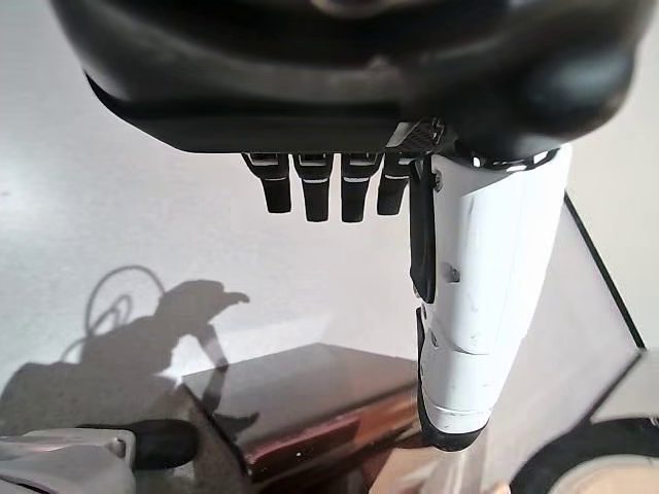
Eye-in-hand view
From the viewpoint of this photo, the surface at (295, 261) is 62.2 cm away.
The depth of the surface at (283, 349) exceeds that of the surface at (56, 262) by 11.2 cm.
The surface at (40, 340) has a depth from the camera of 43.7 cm.
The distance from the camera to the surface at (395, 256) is 73.0 cm.
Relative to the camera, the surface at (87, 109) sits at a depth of 52.1 cm.
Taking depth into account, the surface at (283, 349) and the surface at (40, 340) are 33.2 cm apart.
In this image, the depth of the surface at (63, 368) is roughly 44.0 cm.
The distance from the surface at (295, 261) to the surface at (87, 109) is 40.8 cm.
